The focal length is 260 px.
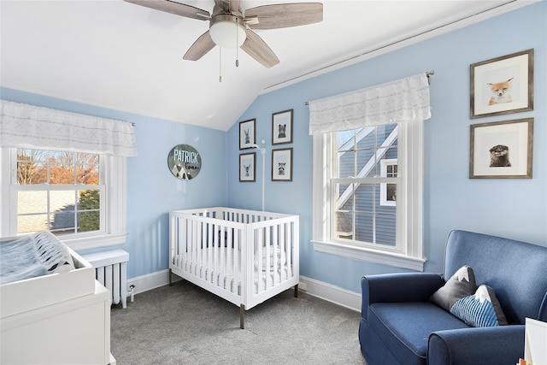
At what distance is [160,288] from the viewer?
3051 mm

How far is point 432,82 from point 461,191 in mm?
892

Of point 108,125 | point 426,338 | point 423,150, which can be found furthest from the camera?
point 108,125

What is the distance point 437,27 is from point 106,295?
282 cm

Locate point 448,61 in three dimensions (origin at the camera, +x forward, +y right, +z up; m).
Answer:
(2.03, 1.36, 0.94)

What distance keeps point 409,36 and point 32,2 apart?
9.05 ft

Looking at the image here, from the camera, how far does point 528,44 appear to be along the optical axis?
1718mm

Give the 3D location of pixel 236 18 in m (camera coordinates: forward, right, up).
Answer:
(1.45, -0.21, 0.91)

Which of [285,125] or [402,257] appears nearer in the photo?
[402,257]

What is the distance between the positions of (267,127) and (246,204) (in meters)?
1.07

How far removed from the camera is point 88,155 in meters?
2.73

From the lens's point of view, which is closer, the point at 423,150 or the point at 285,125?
the point at 423,150

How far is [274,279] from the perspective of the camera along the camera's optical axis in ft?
8.15

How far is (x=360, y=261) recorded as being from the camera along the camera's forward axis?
98.0 inches

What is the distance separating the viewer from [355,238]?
2605 mm

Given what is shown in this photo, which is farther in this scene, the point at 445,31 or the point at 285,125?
the point at 285,125

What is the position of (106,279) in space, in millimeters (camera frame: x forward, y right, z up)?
(2488, -1599, -933)

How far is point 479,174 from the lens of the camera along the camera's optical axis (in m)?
1.89

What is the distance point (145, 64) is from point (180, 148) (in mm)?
1115

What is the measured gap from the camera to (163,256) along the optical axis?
318 cm

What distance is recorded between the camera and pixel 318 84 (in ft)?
9.16

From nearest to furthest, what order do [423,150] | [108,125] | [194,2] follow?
1. [194,2]
2. [423,150]
3. [108,125]

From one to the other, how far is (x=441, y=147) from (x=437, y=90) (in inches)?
18.2
